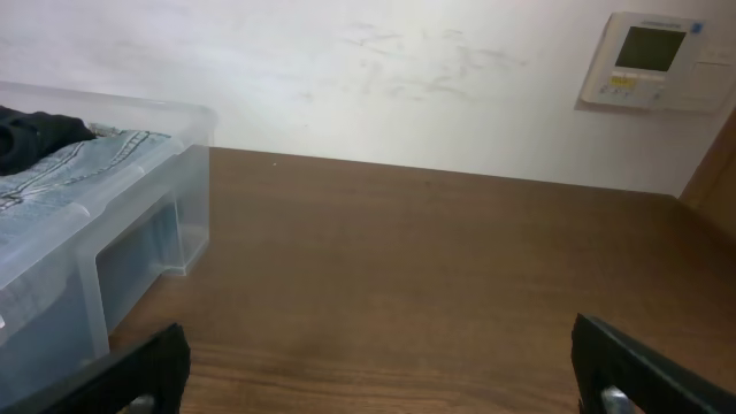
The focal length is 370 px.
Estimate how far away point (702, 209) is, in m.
0.610
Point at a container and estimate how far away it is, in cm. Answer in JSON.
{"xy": [139, 231], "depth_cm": 27.5}
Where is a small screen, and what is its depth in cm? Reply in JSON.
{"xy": [650, 58], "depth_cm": 53.0}
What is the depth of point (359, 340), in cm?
30.4
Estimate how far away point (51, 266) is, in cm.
18.8
